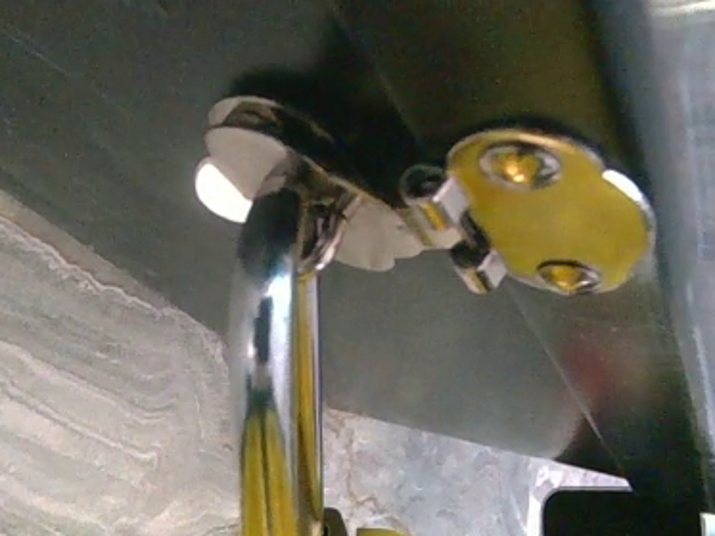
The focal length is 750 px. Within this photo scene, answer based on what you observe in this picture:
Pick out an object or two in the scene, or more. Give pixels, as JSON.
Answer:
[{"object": "hasp ring", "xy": [273, 167]}]

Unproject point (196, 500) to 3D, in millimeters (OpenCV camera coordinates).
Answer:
(-33, 47, 149)

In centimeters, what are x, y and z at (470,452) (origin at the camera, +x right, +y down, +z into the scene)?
(4.0, 6.7, 27.6)

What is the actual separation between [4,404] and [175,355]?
0.036 metres

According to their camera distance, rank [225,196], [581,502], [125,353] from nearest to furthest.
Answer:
[225,196], [125,353], [581,502]

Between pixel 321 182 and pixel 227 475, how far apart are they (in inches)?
4.12

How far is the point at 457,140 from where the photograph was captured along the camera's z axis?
0.062 meters

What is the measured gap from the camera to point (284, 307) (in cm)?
6.1

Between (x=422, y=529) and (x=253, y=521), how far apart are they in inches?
7.83

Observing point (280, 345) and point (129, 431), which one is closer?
point (280, 345)

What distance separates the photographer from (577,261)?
72 millimetres

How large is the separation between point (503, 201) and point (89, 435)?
0.289ft

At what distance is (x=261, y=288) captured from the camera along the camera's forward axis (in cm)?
6.1

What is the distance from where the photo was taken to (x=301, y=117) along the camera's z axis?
66mm

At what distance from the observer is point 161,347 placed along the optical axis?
0.135 metres

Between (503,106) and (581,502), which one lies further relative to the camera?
(581,502)

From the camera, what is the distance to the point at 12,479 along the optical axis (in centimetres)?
11.0

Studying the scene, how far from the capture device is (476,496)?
0.945 feet
